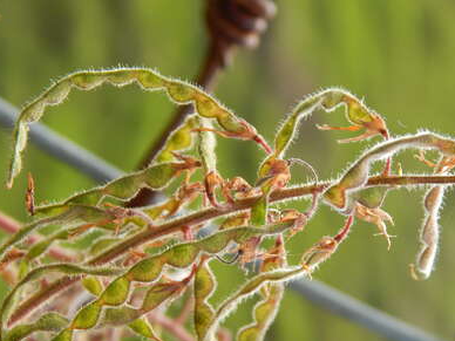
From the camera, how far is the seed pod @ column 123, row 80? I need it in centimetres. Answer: 14.5
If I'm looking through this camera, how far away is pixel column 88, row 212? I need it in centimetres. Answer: 14.4
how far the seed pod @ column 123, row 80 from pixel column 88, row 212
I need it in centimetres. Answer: 1.7
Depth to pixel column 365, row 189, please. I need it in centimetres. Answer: 13.9
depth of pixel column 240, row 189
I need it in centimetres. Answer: 14.7
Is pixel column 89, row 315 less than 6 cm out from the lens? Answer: no
